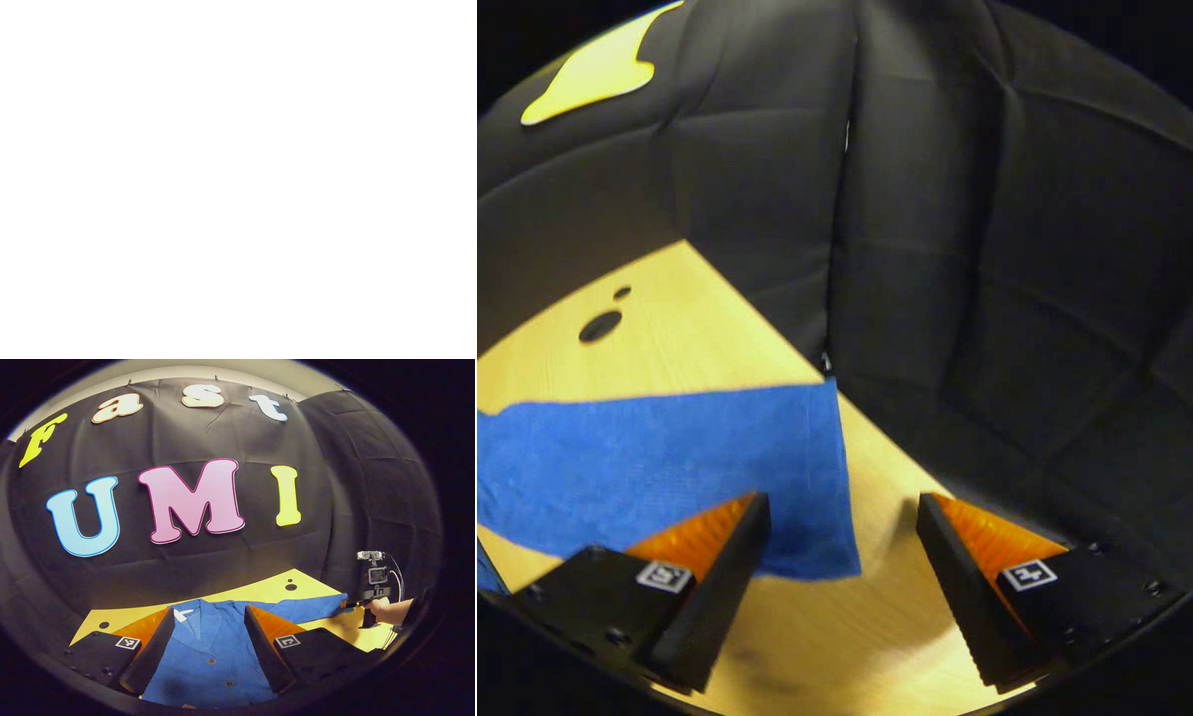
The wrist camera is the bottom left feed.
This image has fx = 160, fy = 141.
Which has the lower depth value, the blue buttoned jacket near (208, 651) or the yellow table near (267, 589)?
the blue buttoned jacket

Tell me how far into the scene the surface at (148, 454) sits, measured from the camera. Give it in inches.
about 16.4 in

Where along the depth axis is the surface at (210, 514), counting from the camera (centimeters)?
about 54.5 cm

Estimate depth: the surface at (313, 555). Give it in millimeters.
about 805 mm

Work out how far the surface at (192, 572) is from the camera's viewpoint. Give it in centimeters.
about 59.4 cm

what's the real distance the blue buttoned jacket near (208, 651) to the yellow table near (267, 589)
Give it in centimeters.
about 39.5 cm

